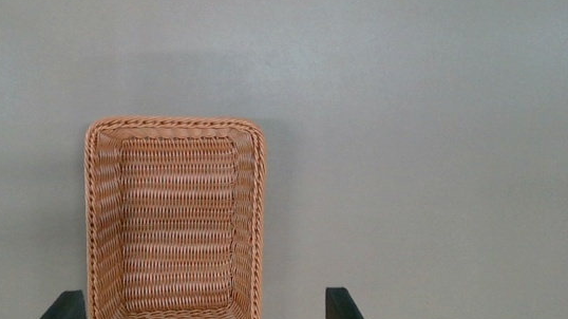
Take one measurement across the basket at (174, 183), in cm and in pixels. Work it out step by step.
True size ≈ 23.9 cm
Edge pixels: (88, 234), (261, 234)
Apparent size = 261 - 88 = 173 px
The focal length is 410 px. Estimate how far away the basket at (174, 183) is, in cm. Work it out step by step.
Depth = focal length · true size / apparent size = 410 · 23.9 / 173 = 56.6 cm
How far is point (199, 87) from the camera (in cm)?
60.7
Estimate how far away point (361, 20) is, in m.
0.60
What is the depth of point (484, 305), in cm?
66.8
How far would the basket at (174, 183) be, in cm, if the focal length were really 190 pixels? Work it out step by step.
Depth = focal length · true size / apparent size = 190 · 23.9 / 173 = 26.2 cm
